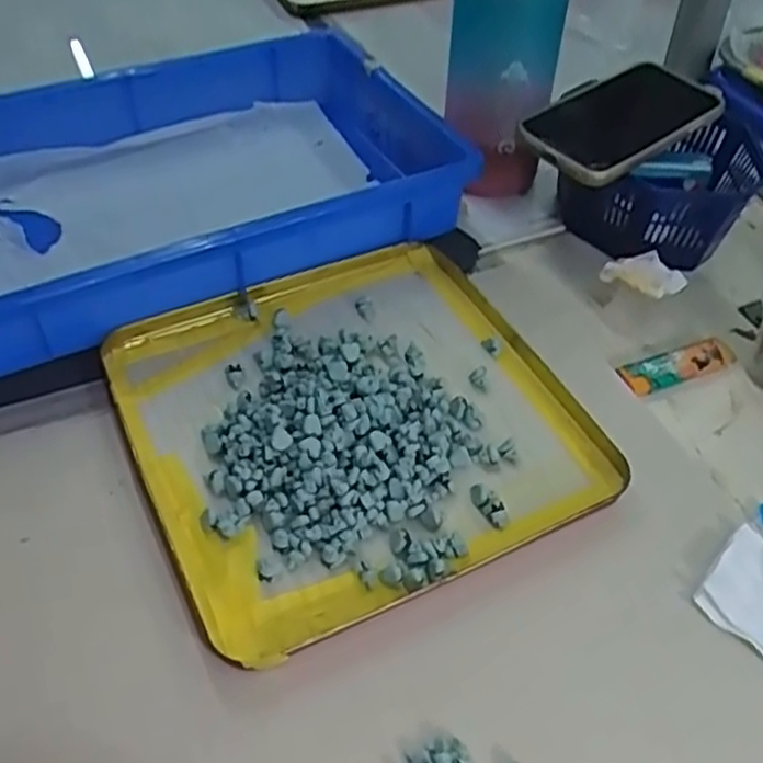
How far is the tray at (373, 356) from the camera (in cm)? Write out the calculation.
Endpoints: (187, 594), (582, 404)
Physical size: about 25.3 cm
Size in pixels = sqrt((582 - 187)^2 + (594 - 404)^2) = 438 px
Focal length: about 800 px
Depth = focal length * physical size / size in pixels = 800 * 25.3 / 438 = 46.2 cm
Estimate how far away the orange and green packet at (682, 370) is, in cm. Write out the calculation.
Endpoints: (625, 382), (730, 348)
Physical size: about 7.1 cm
Size in pixels = sqrt((730 - 625)^2 + (382 - 348)^2) = 110 px
Depth = focal length * physical size / size in pixels = 800 * 7.1 / 110 = 51.6 cm
